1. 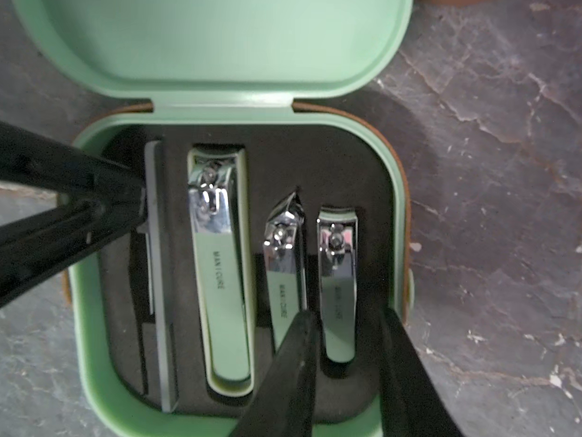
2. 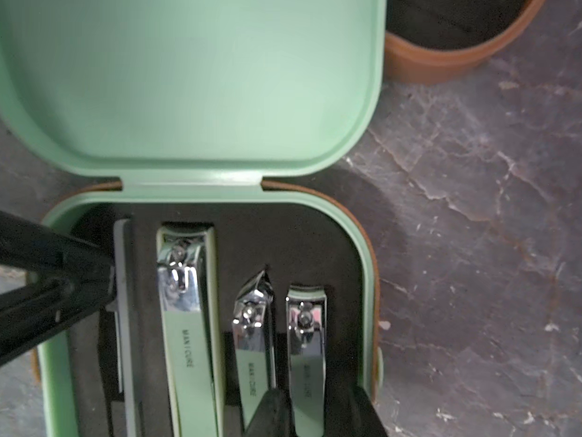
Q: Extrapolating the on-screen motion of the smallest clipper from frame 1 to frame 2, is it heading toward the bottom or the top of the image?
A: The bottom.
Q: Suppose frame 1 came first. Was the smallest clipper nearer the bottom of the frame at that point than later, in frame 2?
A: No.
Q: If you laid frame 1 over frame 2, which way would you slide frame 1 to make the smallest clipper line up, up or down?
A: Down.
